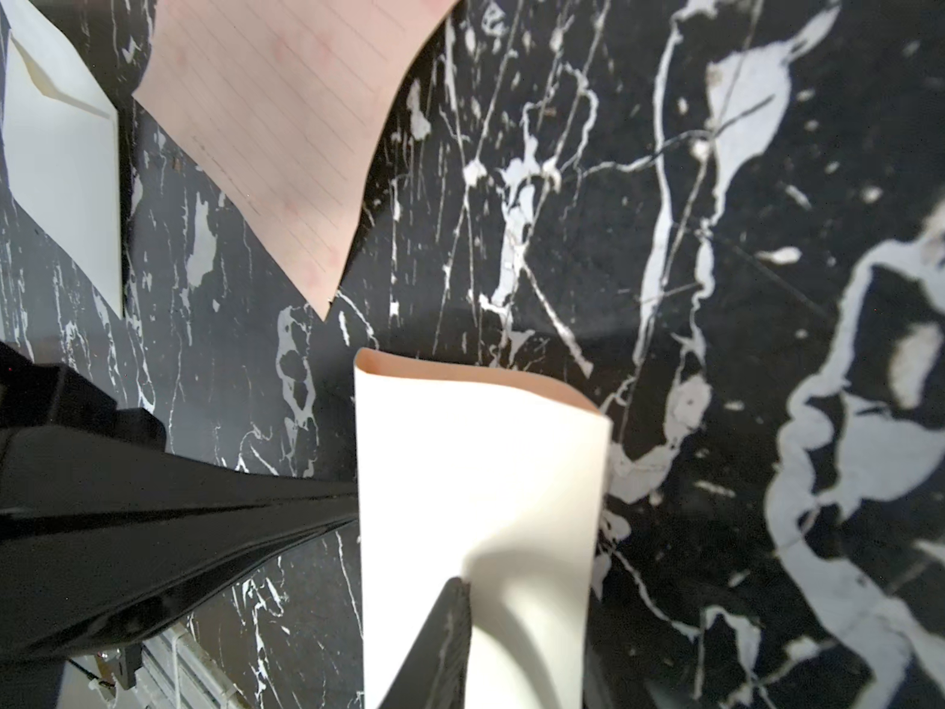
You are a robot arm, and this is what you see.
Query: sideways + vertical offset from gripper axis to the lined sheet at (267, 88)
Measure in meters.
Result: 0.090 left and 0.106 up
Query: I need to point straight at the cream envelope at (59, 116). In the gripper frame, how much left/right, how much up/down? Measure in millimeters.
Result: 279 left and 105 up
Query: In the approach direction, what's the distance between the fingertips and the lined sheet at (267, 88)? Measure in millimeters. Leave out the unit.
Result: 106
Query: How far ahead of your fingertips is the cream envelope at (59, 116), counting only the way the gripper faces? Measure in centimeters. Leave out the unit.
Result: 21.6
